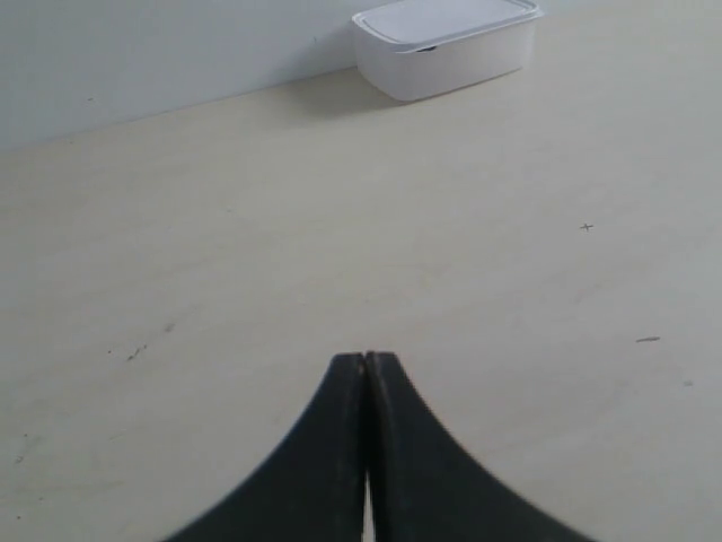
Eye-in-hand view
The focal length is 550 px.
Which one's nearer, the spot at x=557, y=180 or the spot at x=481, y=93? spot at x=557, y=180
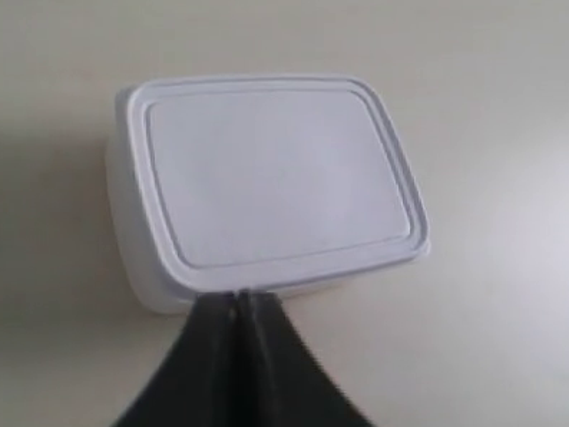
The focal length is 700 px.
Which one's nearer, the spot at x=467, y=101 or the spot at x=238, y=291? spot at x=238, y=291
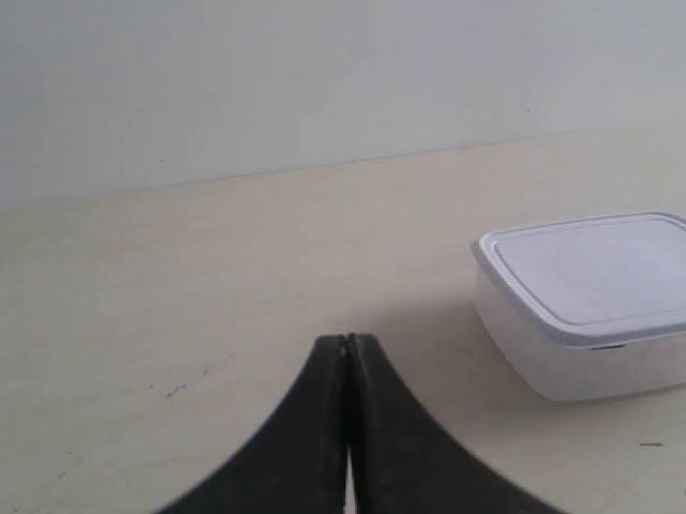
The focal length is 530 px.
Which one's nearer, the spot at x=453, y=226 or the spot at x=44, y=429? spot at x=44, y=429
